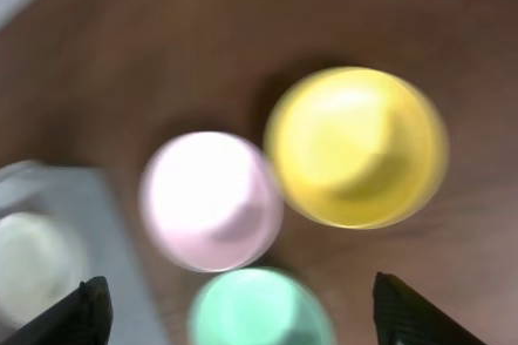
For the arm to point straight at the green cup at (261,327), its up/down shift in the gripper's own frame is 22.6 cm down.
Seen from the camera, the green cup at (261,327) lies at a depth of 36.0 cm.
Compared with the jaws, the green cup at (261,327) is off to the right.
